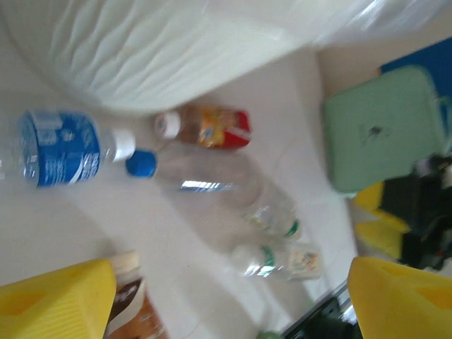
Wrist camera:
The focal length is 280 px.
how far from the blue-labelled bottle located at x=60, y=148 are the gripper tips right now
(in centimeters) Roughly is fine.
Around 19 cm.
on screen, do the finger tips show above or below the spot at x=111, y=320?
Above.
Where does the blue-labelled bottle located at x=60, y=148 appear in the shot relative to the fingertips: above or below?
Above.
